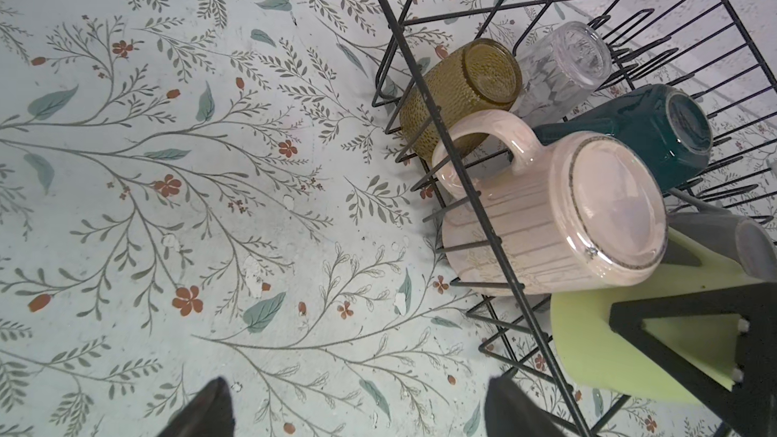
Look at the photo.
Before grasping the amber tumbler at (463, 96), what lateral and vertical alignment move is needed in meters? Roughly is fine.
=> Right: 0.06 metres, up: 0.04 metres.
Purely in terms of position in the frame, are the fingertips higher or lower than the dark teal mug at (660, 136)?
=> Lower.
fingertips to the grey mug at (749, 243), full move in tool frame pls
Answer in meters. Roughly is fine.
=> Right: 0.26 metres, down: 0.05 metres, forward: 0.14 metres.
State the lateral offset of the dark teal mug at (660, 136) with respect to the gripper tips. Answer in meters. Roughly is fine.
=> Right: 0.19 metres.
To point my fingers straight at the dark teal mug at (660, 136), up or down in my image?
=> Up.
